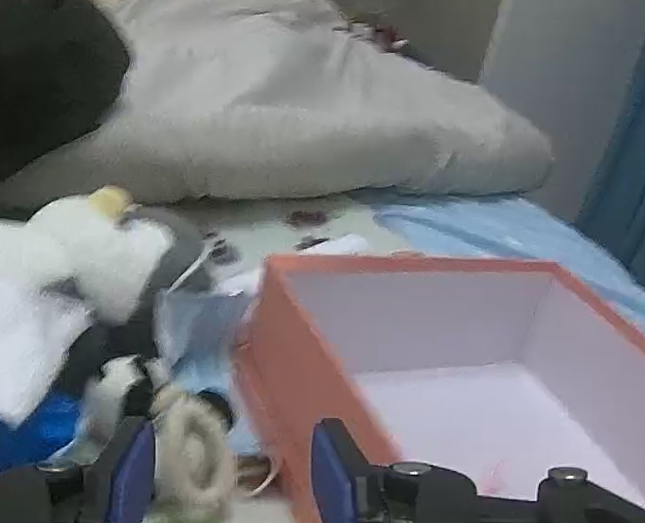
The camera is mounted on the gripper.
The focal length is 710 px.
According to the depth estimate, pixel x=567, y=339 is 64 cm from the camera.
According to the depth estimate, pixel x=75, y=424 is 42 cm from the camera.
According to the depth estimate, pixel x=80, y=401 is 44 cm from the camera.
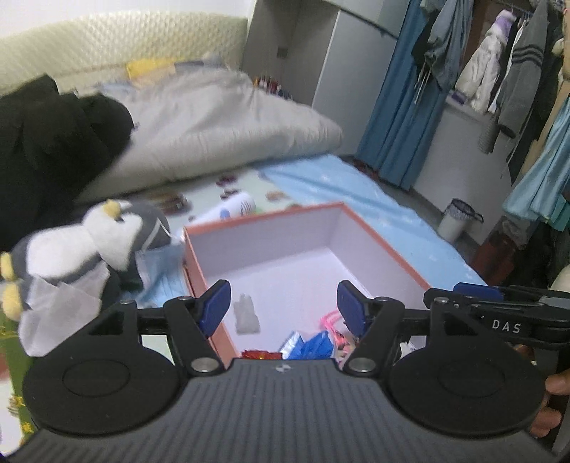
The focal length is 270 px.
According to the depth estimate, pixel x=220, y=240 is 41 cm from the camera.
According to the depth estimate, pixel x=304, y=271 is 50 cm from the camera.
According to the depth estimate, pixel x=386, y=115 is 211 cm from the camera.
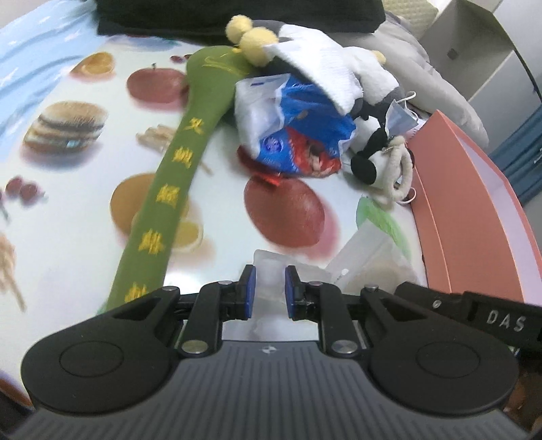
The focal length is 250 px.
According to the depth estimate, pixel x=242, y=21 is 28 cm from the camera.
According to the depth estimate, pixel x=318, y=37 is 28 cm from the camera.
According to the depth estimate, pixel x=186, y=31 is 33 cm from the camera.
